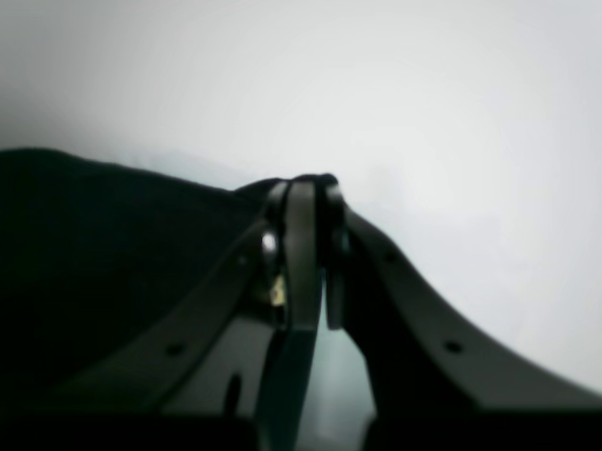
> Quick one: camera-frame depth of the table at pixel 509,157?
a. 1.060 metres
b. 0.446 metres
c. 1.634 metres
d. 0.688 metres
b
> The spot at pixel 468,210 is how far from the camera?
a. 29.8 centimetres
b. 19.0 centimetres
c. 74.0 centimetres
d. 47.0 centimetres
d
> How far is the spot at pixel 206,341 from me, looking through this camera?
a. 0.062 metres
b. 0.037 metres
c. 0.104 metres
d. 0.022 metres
a
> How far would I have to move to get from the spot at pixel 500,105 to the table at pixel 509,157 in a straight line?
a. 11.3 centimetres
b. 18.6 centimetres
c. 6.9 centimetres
c
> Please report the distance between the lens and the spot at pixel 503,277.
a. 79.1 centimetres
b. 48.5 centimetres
b
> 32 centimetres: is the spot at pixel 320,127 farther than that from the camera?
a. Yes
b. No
a
